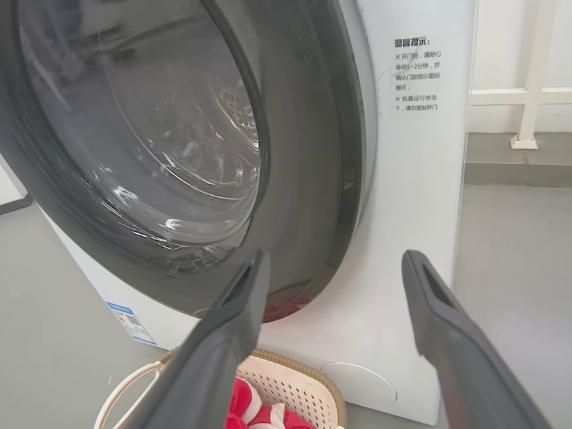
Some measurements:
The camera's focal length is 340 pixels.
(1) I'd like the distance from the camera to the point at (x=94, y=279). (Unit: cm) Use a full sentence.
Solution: The distance between the lens and the point at (x=94, y=279) is 64.2 cm.
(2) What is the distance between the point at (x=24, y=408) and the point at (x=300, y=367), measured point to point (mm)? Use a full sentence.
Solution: The distance separating the point at (x=24, y=408) and the point at (x=300, y=367) is roughly 586 mm.
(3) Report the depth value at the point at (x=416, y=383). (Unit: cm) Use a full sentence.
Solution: The point at (x=416, y=383) is at a depth of 40.7 cm.
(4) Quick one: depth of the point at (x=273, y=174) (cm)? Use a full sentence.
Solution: The distance from the camera to the point at (x=273, y=174) is 27.5 cm.
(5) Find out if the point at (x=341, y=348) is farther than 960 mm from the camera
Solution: no
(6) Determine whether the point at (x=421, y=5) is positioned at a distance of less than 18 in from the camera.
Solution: yes
